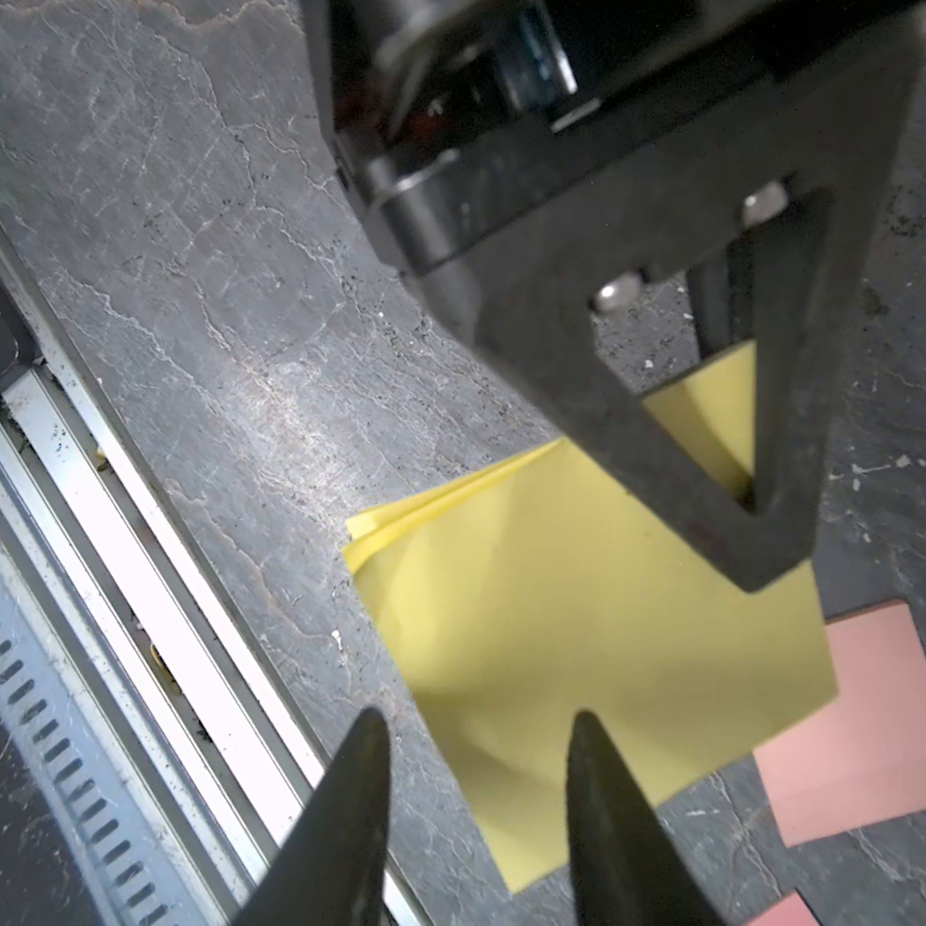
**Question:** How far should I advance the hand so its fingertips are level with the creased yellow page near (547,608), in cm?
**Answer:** ~1.4cm

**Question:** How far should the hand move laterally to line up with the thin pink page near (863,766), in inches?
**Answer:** right: 6.2in

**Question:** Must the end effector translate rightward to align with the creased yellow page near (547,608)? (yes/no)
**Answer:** yes

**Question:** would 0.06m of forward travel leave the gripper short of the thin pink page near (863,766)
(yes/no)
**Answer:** yes

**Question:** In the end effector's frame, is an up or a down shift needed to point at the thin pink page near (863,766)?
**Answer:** down

